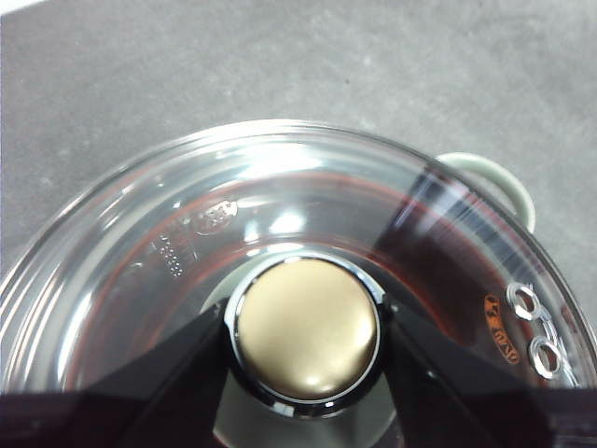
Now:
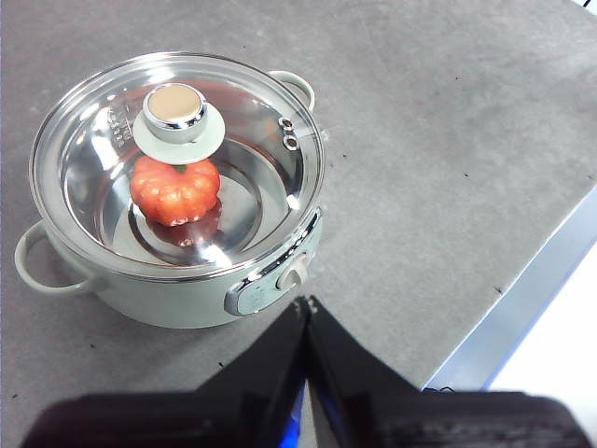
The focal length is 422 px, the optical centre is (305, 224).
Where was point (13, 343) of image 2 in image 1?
out of view
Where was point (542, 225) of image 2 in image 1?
out of view
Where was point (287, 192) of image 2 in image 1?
hidden
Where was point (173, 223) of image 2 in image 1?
out of view
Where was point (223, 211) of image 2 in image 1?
hidden
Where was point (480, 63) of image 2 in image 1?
out of view
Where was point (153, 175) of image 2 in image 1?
hidden
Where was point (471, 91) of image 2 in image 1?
out of view
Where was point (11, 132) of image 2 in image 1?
[12, 216]
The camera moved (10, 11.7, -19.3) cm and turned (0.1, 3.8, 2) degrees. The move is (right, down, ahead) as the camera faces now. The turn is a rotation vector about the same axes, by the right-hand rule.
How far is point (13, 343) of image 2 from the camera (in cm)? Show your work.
In image 1: out of view, so can't triangulate
Estimated depth ≈ 41.0 cm
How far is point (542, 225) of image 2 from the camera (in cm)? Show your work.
In image 1: out of view, so can't triangulate
Estimated depth ≈ 53.3 cm
